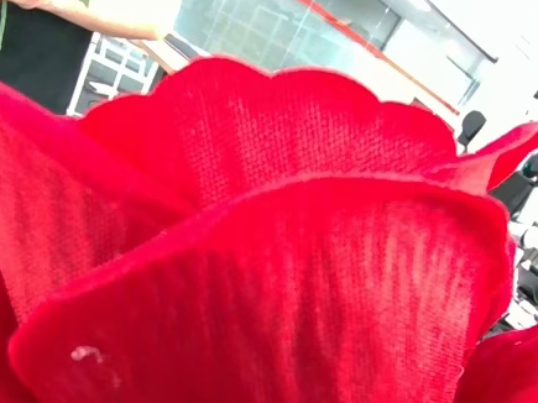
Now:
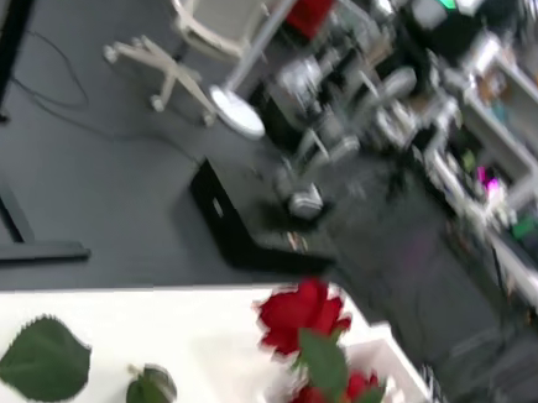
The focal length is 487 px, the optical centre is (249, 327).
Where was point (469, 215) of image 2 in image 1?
out of view
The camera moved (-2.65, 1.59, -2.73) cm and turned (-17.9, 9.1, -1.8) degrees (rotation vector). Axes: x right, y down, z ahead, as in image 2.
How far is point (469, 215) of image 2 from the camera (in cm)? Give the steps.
Match in image 1: out of view, so can't triangulate
Depth by eye: about 322.7 cm
